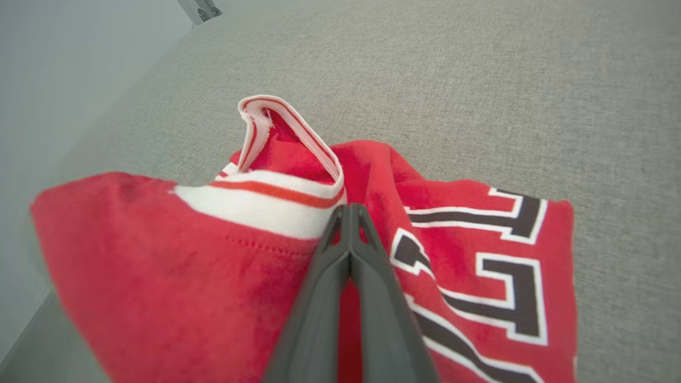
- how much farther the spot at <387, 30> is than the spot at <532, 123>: 9.9 centimetres
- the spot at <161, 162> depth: 25.9 centimetres
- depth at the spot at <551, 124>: 15.1 centimetres
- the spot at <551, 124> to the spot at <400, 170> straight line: 9.7 centimetres
